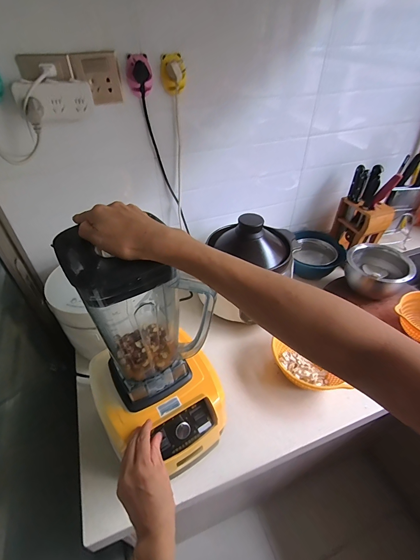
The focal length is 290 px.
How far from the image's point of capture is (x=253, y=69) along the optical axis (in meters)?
0.841

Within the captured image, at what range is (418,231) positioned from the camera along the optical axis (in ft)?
4.066

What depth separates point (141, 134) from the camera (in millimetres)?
677

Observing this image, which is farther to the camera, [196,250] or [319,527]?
[319,527]

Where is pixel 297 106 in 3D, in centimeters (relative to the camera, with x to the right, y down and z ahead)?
(24.4, -48.7, 81.0)

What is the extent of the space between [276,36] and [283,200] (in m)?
0.450

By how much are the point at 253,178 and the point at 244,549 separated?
4.400ft

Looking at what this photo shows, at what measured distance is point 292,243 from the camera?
2.680 ft

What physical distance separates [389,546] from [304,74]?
1568mm

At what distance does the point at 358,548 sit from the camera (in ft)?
3.511

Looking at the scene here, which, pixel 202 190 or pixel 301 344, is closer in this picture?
pixel 301 344

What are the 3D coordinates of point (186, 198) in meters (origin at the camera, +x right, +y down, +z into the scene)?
(-0.087, -0.306, 1.083)

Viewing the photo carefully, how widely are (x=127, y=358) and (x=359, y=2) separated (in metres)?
1.482

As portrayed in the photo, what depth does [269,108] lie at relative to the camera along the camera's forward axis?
0.855 metres

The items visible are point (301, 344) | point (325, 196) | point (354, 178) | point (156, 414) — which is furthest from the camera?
point (325, 196)

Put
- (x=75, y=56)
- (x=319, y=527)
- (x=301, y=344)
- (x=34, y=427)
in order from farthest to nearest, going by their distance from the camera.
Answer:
1. (x=319, y=527)
2. (x=34, y=427)
3. (x=75, y=56)
4. (x=301, y=344)

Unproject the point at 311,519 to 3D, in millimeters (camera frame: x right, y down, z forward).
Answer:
(399, 938, 1132)

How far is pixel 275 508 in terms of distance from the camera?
116.4 cm

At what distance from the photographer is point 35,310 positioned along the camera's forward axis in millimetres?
718

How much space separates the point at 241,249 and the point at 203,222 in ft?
0.876

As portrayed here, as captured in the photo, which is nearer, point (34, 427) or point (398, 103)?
point (34, 427)

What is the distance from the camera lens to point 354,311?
0.256 metres

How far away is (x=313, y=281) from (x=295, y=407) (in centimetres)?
45.9
